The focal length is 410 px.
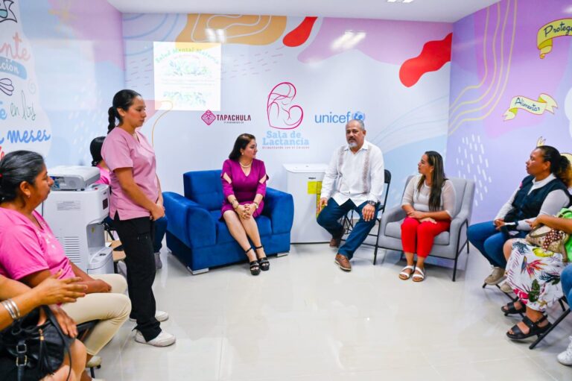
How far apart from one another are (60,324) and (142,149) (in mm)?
1161

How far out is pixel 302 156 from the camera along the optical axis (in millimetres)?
5633

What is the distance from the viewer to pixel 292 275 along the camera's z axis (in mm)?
3918

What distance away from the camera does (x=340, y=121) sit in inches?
222

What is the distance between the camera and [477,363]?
2527 mm

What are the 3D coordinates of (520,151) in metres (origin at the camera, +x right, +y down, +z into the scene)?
(2.57, -0.43, 4.55)

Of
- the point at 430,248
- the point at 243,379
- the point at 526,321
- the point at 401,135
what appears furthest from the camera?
the point at 401,135

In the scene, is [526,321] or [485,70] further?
[485,70]

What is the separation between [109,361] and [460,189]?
3.44 m

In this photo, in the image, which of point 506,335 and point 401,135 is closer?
point 506,335

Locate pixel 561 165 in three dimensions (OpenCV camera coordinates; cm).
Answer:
(211, -19, 317)

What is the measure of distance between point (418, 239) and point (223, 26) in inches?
138

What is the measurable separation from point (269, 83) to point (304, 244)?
2.14m

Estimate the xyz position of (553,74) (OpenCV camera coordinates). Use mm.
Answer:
(2636, -1137, 4078)

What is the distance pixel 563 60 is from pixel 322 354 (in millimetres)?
3583

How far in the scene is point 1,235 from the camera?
164 cm

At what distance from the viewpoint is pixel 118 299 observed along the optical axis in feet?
6.93

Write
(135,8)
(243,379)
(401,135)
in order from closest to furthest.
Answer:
(243,379)
(135,8)
(401,135)

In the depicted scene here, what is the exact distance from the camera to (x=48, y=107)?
3.24 m

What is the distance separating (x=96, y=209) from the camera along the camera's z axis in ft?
8.63

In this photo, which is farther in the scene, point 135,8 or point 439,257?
point 135,8

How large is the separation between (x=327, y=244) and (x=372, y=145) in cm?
129

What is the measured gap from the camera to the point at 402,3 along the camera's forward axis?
15.3ft
